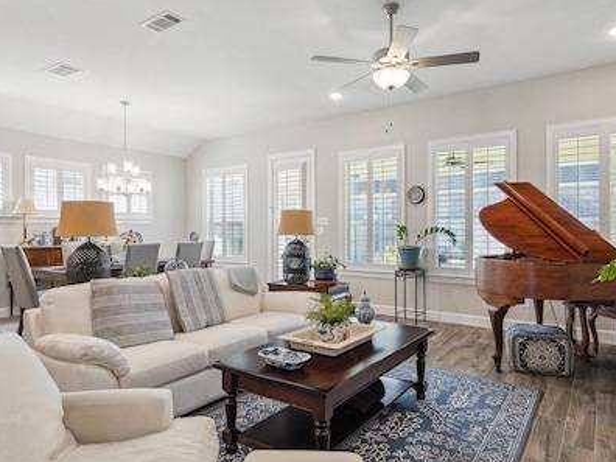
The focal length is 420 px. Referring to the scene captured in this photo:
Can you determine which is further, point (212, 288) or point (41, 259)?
point (41, 259)

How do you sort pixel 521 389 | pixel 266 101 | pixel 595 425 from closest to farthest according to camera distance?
pixel 595 425 → pixel 521 389 → pixel 266 101

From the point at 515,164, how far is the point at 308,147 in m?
3.08

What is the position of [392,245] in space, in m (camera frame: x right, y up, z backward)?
(1.20, -0.20, -5.81)

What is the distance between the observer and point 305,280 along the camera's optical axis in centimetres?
460

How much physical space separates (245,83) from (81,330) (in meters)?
3.35

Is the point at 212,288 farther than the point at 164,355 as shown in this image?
Yes

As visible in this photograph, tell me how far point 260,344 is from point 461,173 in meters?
3.41

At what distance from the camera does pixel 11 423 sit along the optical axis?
1.35 meters

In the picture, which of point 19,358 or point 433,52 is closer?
point 19,358

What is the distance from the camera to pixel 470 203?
16.8ft

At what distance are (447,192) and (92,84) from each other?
4551 millimetres

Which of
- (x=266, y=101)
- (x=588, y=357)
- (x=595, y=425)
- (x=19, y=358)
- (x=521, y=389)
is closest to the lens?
(x=19, y=358)

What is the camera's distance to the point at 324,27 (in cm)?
355

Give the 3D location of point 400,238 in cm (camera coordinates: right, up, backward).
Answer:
(126, -10, -561)

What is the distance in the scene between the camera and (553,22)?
3417mm

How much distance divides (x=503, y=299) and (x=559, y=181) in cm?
199

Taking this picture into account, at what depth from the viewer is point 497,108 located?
4946 mm

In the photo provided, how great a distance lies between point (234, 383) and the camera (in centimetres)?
236

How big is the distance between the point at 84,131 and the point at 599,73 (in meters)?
7.12

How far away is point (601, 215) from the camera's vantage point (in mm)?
4293

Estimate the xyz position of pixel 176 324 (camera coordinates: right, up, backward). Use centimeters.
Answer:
(-104, -74, -334)

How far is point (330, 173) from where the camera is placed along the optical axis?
6.40m
